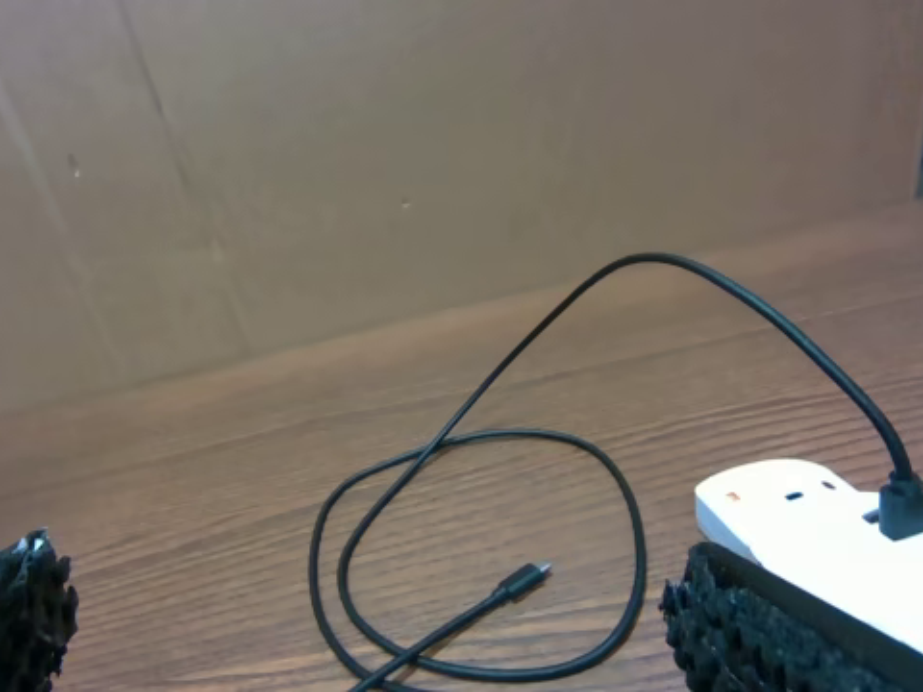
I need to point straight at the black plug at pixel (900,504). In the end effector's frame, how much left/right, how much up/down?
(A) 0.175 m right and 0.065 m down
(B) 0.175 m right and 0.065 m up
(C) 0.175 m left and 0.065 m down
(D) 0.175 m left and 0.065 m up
(A) 0.175 m right and 0.065 m down
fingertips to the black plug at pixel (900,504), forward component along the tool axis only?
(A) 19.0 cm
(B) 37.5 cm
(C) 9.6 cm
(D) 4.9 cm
(C) 9.6 cm
